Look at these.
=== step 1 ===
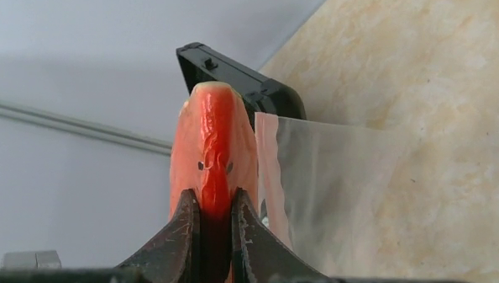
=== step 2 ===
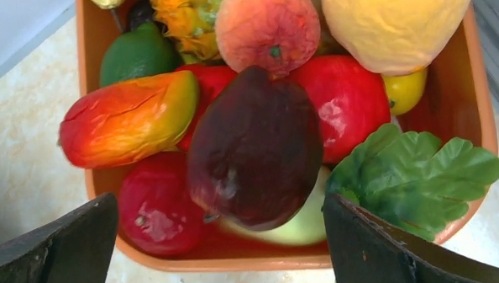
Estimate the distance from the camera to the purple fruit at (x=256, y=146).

174 millimeters

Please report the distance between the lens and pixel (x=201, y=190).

184 millimeters

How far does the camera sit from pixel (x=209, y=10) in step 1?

647 millimeters

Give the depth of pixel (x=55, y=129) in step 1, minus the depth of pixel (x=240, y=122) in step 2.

675 millimeters

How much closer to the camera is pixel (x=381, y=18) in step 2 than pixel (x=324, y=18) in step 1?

410 millimeters

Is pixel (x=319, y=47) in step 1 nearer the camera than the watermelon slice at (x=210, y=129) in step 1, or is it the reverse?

the watermelon slice at (x=210, y=129) in step 1

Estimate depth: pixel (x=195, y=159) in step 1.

122 millimeters

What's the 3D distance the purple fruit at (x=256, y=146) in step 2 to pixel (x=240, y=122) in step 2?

14 millimeters

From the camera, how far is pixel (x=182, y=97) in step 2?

224 millimeters

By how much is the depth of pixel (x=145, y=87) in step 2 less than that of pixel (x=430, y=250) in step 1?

137 millimeters

